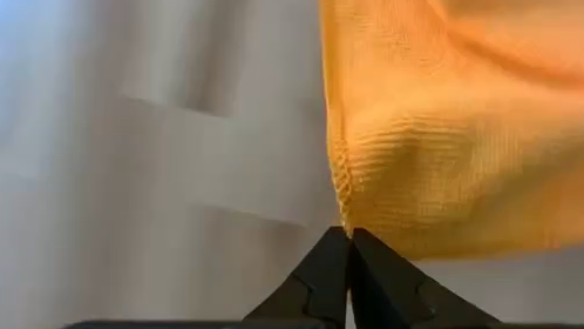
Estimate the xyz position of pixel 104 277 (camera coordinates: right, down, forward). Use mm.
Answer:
(-87, 53, 181)

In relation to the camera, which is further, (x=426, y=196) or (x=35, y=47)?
(x=35, y=47)

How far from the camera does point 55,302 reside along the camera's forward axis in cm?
18.4

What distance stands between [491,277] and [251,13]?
0.15 meters

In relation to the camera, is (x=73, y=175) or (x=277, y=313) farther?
(x=73, y=175)

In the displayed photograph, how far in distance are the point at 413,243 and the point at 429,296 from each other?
62 millimetres

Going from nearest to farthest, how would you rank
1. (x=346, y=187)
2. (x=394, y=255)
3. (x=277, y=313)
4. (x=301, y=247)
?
1. (x=277, y=313)
2. (x=394, y=255)
3. (x=346, y=187)
4. (x=301, y=247)

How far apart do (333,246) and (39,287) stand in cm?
16.8

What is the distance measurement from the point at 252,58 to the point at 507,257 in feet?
0.46

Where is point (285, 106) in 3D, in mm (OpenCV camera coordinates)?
(-2, -25, 169)

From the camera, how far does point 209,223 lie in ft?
0.57

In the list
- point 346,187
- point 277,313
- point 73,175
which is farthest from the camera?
point 73,175

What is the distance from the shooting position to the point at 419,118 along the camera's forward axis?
11.5 centimetres

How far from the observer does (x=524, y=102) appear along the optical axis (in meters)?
0.12

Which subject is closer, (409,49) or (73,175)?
(409,49)

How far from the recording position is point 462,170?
11.7cm

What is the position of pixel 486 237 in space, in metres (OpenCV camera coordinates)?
(0.067, 0.025, 0.126)

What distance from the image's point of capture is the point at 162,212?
17.7cm

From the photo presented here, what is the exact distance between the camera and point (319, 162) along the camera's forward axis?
0.17 m

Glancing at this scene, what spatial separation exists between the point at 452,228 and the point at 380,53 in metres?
0.07

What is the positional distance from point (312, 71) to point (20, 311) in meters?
0.18

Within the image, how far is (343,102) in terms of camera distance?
130mm

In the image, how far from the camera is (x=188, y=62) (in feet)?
0.58
